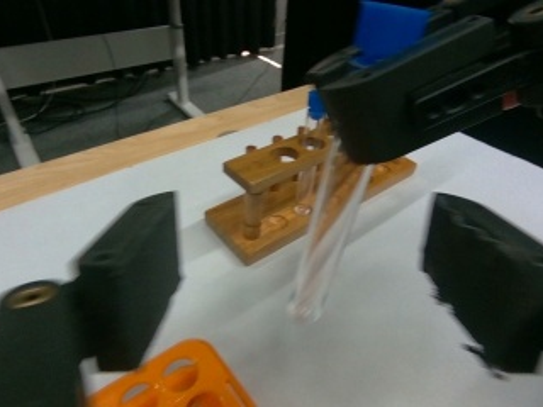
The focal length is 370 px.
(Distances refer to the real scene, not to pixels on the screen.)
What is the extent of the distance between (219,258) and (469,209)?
24.7 cm

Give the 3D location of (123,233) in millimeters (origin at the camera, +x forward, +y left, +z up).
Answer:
(78, 32, -6)

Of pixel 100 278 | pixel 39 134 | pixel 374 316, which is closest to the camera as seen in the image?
pixel 100 278

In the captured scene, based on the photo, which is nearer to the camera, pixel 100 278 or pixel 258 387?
pixel 100 278

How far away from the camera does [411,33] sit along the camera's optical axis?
9.0cm

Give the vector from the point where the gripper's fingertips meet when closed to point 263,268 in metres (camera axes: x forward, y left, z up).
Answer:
(0.195, 0.016, -0.048)

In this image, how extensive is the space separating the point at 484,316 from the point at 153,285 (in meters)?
0.071

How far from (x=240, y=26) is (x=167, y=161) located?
7.499 ft

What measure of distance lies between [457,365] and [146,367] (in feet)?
0.671

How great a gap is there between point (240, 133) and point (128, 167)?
14.7cm

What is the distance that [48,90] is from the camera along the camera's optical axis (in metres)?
1.884

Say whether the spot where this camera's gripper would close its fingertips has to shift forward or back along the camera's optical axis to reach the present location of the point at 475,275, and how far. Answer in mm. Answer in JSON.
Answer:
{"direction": "back", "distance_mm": 33}

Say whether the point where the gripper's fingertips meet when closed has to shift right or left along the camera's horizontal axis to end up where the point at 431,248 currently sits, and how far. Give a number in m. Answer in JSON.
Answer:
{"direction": "right", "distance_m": 0.032}

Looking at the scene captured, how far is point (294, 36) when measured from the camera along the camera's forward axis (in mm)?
1449

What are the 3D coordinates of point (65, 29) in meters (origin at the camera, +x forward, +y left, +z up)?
(1.695, 0.966, 0.815)

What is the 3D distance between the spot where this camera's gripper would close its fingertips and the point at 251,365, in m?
0.166

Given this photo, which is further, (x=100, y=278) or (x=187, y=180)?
(x=187, y=180)

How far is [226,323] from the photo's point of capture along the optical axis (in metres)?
0.266

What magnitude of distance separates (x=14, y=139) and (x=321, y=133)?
63.64 inches

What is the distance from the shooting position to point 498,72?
0.083 m

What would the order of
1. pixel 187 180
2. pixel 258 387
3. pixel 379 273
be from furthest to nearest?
pixel 187 180 → pixel 379 273 → pixel 258 387

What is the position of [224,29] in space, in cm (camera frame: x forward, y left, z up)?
(234.3, 29.9, 111.4)

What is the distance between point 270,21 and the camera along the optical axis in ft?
8.354

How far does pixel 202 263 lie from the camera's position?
0.308 meters

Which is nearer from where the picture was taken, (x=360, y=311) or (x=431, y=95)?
(x=431, y=95)

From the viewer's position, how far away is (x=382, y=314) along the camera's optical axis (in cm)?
28.1

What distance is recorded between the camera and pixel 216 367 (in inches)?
7.55
